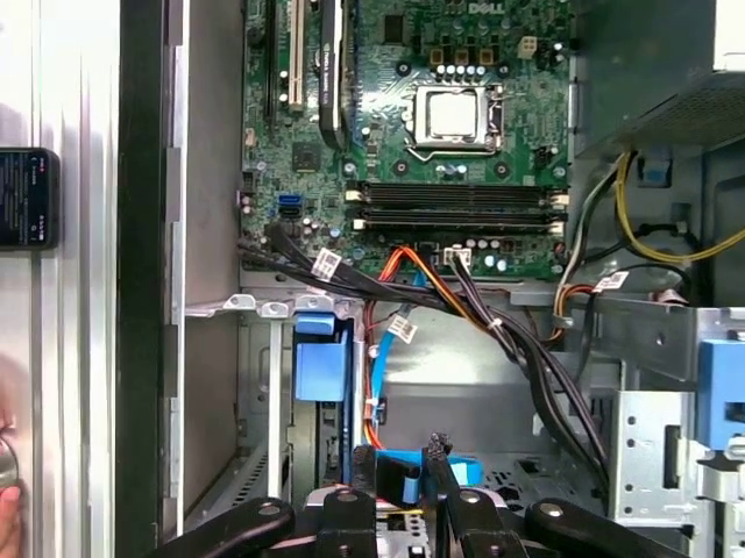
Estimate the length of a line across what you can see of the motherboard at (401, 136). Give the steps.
Actual span ≈ 24.3 cm
Edges: (245, 133), (567, 140)
Span in pixels = √((567 − 245)² + (140 − 133)²) = 322 px
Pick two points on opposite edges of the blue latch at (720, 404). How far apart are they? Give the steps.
Actual span ≈ 4.7 cm
Edges: (720, 341), (720, 450)
Span in pixels = 450 − 341 = 109 px
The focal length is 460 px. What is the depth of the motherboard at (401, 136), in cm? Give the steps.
Depth = focal length × actual span ÷ span in pixels = 460 × 24.3 ÷ 322 = 34.7 cm
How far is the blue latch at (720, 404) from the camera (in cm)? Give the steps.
Depth = focal length × actual span ÷ span in pixels = 460 × 4.7 ÷ 109 = 19.8 cm
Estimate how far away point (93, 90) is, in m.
0.368
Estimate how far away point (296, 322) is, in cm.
21.4
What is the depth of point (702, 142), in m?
0.307
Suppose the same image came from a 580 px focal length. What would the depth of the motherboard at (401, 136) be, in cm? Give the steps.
Depth = focal length × actual span ÷ span in pixels = 580 × 24.3 ÷ 322 = 43.8 cm
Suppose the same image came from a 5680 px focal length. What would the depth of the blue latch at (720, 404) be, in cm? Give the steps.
Depth = focal length × actual span ÷ span in pixels = 5680 × 4.7 ÷ 109 = 244.9 cm
